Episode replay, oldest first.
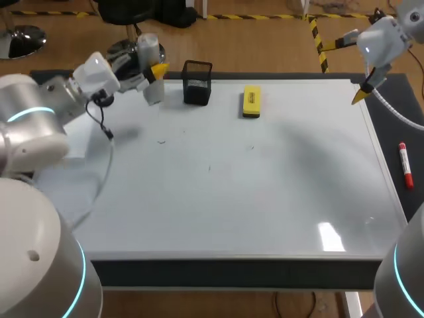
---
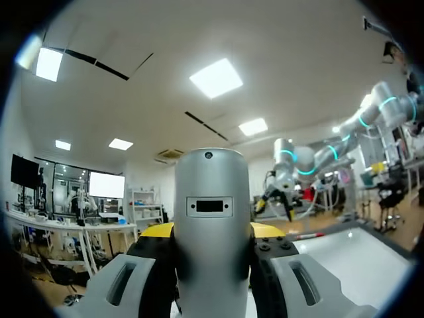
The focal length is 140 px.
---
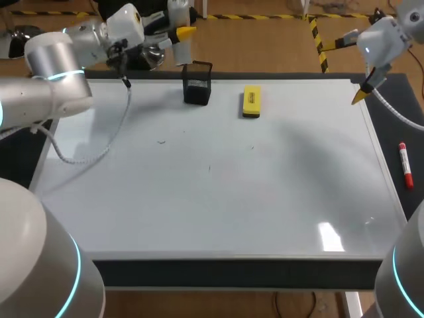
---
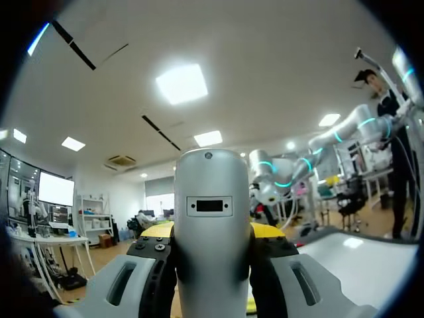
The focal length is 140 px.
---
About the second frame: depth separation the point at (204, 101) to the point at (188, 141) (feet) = 4.6
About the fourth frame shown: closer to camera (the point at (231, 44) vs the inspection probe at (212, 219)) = inspection probe at (212, 219)
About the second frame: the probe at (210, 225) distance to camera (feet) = 0.2
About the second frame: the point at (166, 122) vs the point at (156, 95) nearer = point at (156, 95)
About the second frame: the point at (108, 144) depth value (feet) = 9.8
